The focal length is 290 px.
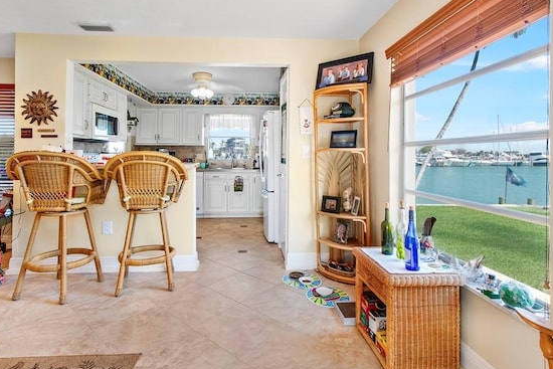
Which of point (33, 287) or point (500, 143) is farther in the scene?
point (33, 287)

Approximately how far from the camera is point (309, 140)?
306 cm

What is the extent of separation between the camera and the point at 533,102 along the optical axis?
54.6 inches

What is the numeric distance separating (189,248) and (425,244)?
6.99 ft

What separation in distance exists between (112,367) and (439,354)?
5.60ft

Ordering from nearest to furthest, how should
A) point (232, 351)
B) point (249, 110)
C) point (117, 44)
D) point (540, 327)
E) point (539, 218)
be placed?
point (540, 327), point (539, 218), point (232, 351), point (117, 44), point (249, 110)

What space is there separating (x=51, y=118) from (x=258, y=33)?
7.23 feet

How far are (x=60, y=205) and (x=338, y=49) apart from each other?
290 centimetres

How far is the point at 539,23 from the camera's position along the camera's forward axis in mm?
1331

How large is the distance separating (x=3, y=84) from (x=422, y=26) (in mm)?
4708

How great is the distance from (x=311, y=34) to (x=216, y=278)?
2.54m

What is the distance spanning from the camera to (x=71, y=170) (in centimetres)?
209

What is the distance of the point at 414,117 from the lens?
7.59ft

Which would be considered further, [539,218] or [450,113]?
[450,113]

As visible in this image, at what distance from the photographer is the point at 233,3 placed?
2302mm

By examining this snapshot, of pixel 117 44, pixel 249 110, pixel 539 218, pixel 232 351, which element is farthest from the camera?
pixel 249 110

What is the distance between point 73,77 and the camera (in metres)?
3.03

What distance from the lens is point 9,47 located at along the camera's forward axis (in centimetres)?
313

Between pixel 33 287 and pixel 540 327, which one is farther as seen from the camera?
pixel 33 287

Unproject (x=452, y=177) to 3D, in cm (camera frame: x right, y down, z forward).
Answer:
(107, -4, 187)

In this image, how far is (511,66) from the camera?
4.83 feet

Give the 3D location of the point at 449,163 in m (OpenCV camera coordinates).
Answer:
(1.09, -0.13, 1.92)

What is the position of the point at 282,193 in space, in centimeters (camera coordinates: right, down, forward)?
(6, 11, 361)
